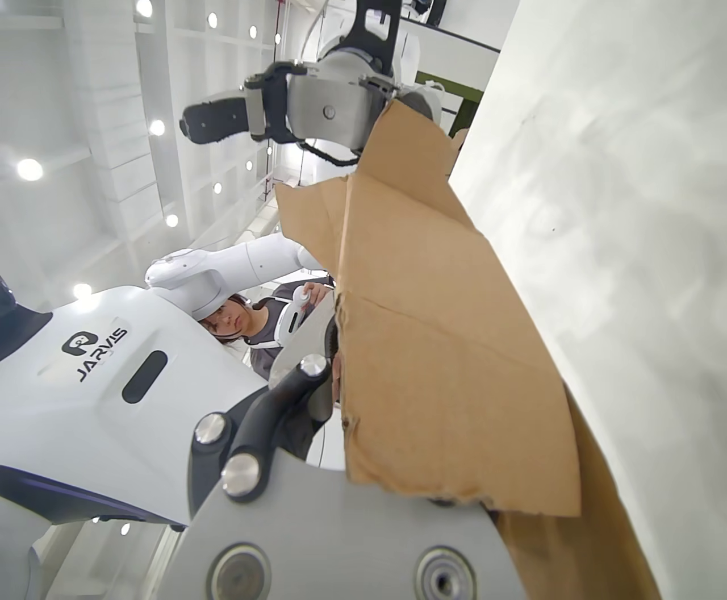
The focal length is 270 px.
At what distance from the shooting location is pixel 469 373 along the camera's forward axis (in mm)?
68

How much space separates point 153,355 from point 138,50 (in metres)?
5.996

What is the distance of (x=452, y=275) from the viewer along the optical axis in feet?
0.283

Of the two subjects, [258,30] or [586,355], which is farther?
[258,30]

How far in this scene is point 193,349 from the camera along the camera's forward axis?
0.377 metres

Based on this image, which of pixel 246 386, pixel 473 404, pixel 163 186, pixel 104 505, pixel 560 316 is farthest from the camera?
pixel 163 186

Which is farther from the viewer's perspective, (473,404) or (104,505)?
(104,505)

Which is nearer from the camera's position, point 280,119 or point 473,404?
point 473,404

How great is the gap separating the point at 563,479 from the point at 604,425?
17.0 centimetres

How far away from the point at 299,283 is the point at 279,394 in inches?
39.45

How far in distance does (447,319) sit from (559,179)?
287mm

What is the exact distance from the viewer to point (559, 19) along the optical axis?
28.3cm

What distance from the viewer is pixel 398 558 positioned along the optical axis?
0.043m

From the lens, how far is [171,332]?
0.361m

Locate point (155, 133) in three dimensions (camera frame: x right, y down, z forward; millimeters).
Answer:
(-3305, -2600, 4299)

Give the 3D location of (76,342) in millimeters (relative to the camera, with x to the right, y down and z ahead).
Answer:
(-316, 61, 288)

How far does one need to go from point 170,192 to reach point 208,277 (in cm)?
549.6

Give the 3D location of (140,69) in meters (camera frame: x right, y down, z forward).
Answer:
(-3.379, -3.482, 3.911)

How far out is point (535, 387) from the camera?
7.3cm

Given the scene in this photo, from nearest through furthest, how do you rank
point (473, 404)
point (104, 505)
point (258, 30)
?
point (473, 404) < point (104, 505) < point (258, 30)

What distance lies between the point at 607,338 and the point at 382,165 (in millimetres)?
208

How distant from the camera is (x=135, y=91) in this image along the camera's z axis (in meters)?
3.885

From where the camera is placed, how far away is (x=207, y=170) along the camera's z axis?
17.559ft
